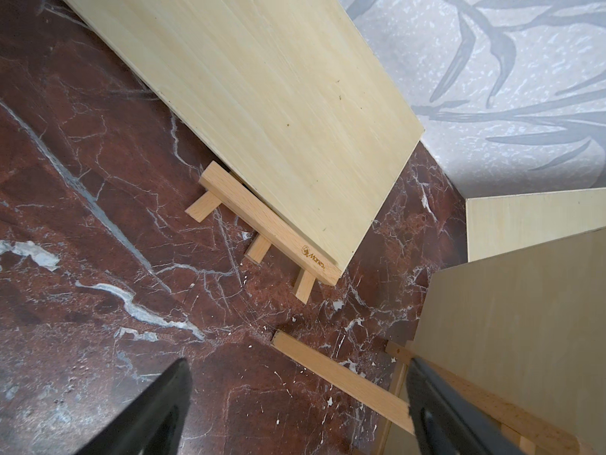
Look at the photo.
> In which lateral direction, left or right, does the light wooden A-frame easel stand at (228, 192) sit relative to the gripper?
left
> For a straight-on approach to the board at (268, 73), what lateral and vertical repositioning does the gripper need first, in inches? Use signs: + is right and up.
(-1.4, +4.1)
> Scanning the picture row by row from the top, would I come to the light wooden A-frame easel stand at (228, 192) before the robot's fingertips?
Yes
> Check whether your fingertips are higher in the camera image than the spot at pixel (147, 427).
Yes
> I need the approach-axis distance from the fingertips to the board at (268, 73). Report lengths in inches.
11.7
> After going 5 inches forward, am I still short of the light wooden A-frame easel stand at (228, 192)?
Yes
